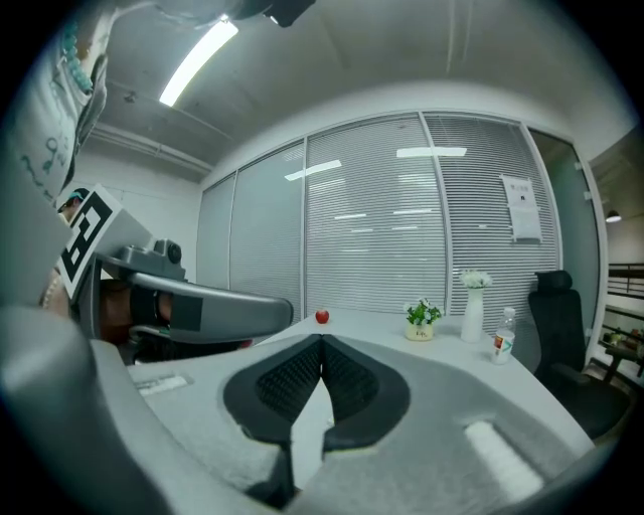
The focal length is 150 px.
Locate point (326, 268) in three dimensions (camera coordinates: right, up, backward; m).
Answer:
(0.030, -0.067, -1.243)

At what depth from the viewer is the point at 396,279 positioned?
1.014 m

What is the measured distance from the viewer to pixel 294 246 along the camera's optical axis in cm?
137.4

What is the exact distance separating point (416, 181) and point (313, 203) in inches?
34.00

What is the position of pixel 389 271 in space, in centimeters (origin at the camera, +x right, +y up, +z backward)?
(48.1, -8.0, -103.6)

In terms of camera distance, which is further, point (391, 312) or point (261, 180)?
point (261, 180)

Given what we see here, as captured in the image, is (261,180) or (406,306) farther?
(261,180)

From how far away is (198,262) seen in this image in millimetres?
2228

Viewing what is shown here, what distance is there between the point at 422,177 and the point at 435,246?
53.3cm

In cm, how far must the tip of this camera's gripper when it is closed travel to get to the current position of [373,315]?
100.7

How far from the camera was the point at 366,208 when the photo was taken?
1.118m

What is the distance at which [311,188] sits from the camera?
52.31 inches

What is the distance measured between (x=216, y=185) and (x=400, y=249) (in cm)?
284.1

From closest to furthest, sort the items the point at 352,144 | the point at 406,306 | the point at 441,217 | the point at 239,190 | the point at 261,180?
the point at 406,306, the point at 441,217, the point at 352,144, the point at 261,180, the point at 239,190

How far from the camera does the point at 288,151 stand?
1.477m

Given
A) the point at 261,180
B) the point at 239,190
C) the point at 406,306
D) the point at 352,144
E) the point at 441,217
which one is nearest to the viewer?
the point at 406,306

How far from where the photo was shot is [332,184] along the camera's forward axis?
1.244 meters

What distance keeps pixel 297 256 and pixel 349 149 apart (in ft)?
3.597

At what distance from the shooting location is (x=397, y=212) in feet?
3.351

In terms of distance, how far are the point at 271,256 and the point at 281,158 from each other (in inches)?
44.52

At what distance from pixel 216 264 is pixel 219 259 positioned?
0.361 ft

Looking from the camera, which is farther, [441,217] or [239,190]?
[239,190]

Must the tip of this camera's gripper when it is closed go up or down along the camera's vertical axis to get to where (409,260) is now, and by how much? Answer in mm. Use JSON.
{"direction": "up", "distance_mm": 52}

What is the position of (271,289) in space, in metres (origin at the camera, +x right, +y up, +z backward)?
(-0.522, -0.296, -1.476)

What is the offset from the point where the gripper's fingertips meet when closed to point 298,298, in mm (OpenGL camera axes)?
(-214, -293, -1232)

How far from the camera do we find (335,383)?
0.084 meters

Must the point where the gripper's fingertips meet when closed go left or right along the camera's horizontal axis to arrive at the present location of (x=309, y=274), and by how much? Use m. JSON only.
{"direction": "left", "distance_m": 0.110}
